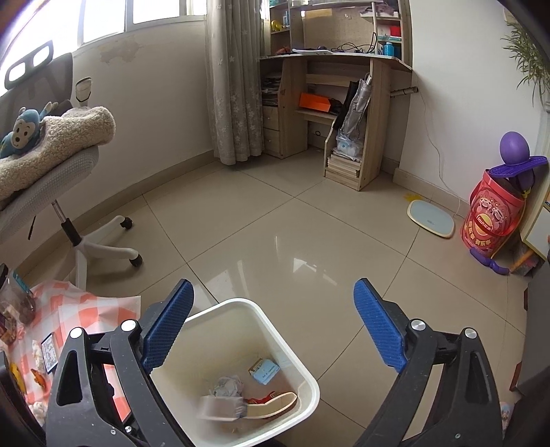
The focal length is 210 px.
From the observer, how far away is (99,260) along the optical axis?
0.736 metres

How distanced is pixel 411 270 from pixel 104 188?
162.9 centimetres

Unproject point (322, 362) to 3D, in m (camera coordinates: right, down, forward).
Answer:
(0.124, 0.360, 0.459)

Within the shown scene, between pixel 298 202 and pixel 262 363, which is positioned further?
pixel 298 202

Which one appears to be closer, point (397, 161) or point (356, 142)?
point (356, 142)

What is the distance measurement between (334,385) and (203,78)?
163.8cm

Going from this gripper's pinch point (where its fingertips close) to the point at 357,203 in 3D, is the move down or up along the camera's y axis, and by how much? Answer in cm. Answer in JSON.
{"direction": "up", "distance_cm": 14.0}

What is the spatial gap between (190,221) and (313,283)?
615 millimetres

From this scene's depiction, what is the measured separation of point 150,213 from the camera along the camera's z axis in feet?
3.283

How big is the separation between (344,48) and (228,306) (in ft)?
4.465

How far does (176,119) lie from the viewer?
111.8cm

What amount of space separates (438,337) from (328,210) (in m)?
0.924

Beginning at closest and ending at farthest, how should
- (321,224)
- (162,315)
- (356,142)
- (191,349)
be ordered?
(162,315), (191,349), (321,224), (356,142)

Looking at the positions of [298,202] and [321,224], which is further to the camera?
[298,202]

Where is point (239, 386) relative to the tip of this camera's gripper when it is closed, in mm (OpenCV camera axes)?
(-75, 298, 210)

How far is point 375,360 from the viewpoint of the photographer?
440 mm

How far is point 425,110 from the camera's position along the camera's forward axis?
30.40 inches

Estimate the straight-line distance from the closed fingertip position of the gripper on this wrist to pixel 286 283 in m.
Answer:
0.557

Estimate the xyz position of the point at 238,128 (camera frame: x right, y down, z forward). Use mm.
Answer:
(-216, -573, 1158)

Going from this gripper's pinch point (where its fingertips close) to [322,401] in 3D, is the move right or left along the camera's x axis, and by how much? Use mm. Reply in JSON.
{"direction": "right", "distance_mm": 116}

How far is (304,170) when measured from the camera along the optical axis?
1.272 m

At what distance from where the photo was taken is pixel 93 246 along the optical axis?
615mm

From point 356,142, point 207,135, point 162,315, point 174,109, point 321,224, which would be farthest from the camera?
point 207,135

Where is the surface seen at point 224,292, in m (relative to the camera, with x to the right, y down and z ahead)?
(-0.163, 0.218, 0.644)

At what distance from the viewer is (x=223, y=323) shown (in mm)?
329

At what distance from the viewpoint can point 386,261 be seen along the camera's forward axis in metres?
0.699

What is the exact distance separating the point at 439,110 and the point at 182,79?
58.07 inches
